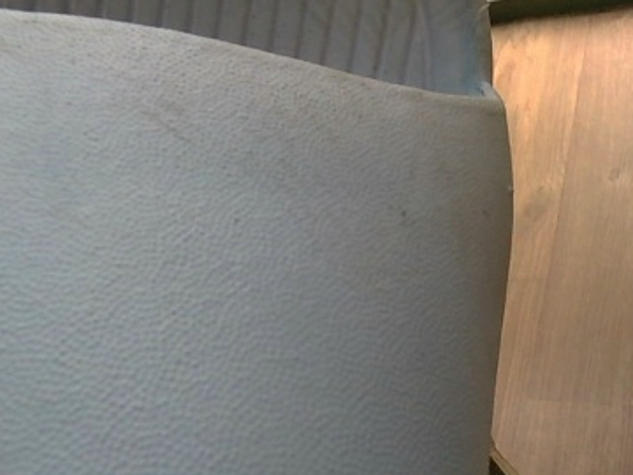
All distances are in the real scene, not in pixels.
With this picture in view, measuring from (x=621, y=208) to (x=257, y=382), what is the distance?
67.3 cm

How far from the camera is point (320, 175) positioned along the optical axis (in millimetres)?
69

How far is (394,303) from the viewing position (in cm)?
6.8

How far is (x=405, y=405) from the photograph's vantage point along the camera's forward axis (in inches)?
2.57

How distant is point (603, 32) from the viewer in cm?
83.7

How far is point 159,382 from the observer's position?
0.198 ft

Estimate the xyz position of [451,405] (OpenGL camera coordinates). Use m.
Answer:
(0.014, -0.017, -0.069)

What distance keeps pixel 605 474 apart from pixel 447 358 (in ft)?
1.703

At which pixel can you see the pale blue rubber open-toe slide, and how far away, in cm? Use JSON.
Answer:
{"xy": [138, 372], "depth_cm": 6.1}

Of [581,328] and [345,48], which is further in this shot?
[581,328]

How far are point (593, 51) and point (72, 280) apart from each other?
0.863m

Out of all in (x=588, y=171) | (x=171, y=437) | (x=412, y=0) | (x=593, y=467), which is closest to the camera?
(x=171, y=437)

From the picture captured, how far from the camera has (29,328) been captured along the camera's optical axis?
0.204 ft

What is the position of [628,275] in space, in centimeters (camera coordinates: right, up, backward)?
(28.1, -3.3, -61.3)

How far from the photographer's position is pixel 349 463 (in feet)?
0.201

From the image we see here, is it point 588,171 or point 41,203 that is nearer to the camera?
point 41,203

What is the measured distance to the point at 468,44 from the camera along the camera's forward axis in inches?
3.45

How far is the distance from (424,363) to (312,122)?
0.026 m
